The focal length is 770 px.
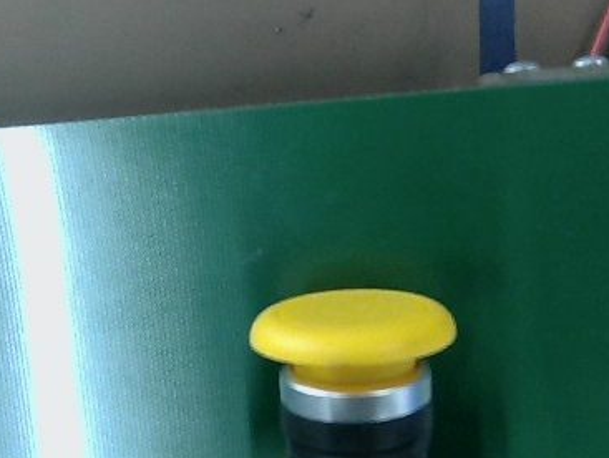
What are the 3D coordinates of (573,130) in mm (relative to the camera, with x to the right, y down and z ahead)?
(56, -21, 161)

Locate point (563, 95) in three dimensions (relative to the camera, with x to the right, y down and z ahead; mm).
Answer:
(54, -28, 160)

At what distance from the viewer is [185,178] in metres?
0.171

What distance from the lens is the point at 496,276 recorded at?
0.166 meters

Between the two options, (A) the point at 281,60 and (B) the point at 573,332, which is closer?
(B) the point at 573,332

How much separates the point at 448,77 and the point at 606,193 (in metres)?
0.082

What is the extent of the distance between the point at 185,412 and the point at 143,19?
0.125 m

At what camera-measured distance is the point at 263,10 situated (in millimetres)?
235

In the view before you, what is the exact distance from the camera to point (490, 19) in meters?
0.228

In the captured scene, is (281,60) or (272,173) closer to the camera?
(272,173)

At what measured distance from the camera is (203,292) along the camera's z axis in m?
0.173

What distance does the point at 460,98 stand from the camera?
0.162 m

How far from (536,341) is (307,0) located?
0.125 metres

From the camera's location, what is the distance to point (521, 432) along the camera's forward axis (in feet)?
0.553

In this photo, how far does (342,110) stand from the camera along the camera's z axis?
0.542 feet

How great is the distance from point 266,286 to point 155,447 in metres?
0.046

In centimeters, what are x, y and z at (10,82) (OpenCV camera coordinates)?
(-9.1, -4.6, 24.5)

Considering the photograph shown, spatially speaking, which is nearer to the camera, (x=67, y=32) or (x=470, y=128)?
(x=470, y=128)

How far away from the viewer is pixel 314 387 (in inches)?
5.80

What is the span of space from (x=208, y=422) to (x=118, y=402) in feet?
0.070

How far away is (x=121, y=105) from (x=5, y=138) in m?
0.072
